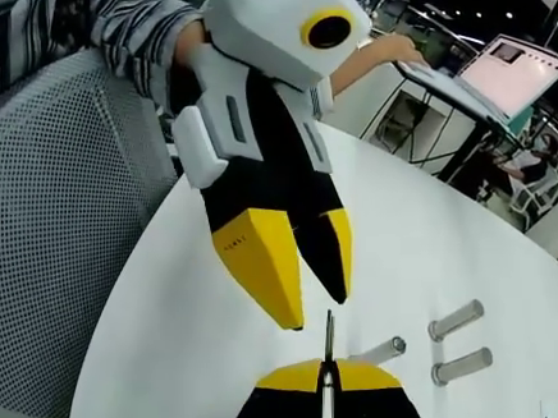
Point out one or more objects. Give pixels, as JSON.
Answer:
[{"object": "cotter pin", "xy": [329, 335]}]

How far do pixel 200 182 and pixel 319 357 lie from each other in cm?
17.3

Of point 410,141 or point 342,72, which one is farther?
point 410,141

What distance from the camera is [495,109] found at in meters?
0.41

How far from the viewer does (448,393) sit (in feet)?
0.61

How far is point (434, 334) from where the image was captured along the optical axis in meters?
0.23

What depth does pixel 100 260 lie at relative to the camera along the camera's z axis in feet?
0.66

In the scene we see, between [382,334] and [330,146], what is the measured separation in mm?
302

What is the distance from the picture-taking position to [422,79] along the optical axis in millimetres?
384

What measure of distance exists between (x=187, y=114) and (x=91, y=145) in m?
0.16

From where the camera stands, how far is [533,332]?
0.897 ft

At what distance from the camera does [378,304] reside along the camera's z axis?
24.3 centimetres

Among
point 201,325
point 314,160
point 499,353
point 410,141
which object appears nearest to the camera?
point 314,160

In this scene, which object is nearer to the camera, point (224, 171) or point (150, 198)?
point (224, 171)

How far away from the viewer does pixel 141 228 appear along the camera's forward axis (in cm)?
25.2

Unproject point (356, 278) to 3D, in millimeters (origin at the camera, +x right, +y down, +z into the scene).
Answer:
(78, 70, 260)

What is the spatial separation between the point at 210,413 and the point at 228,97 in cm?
18.8

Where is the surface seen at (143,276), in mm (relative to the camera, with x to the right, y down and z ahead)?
(-114, 52, 200)
